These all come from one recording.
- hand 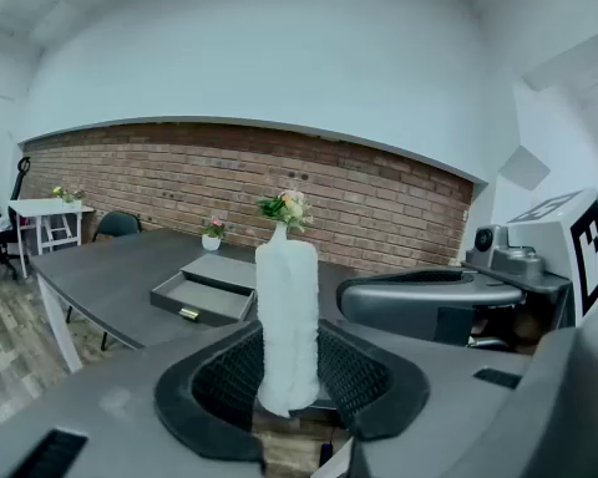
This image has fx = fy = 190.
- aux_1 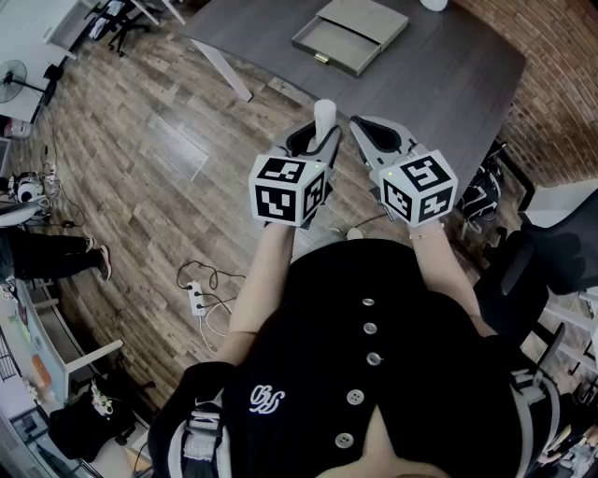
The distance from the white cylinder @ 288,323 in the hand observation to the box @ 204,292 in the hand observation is 49.5 cm.
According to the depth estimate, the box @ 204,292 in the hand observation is 49.8 cm from the camera.
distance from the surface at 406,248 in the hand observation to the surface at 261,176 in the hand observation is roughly 93.4 cm
